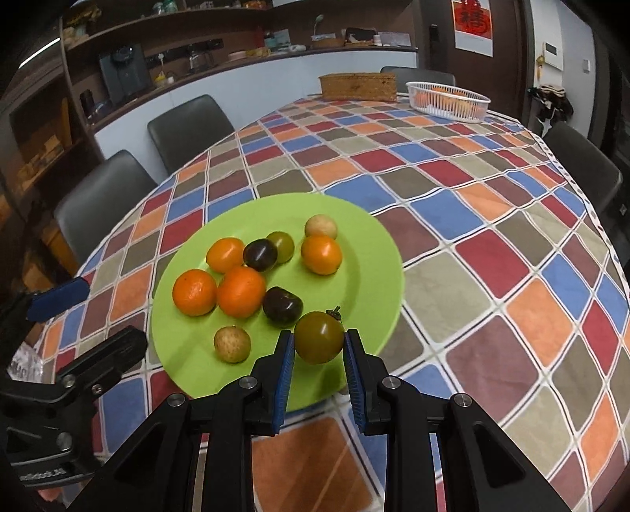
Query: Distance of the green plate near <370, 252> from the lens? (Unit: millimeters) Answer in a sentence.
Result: The scene depth at the green plate near <370, 252> is 195mm.
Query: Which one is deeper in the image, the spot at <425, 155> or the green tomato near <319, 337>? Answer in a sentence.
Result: Of the green tomato near <319, 337> and the spot at <425, 155>, the one with the larger depth is the spot at <425, 155>.
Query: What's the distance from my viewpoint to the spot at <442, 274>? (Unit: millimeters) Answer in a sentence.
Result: The z-distance from the camera to the spot at <442, 274> is 190mm.
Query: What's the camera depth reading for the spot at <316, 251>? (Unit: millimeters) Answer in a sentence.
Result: Along the camera's viewing axis, the spot at <316, 251> is 187mm out.
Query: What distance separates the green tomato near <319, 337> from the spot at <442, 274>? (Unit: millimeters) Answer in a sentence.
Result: The Euclidean distance from the green tomato near <319, 337> to the spot at <442, 274> measures 132mm.
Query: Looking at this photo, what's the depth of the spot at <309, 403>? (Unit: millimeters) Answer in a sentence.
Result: The depth of the spot at <309, 403> is 123mm.
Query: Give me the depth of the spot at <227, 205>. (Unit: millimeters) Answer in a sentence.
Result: The scene depth at the spot at <227, 205> is 309mm.
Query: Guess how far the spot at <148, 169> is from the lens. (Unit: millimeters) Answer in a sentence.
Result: The camera's distance to the spot at <148, 169> comes out to 752mm.
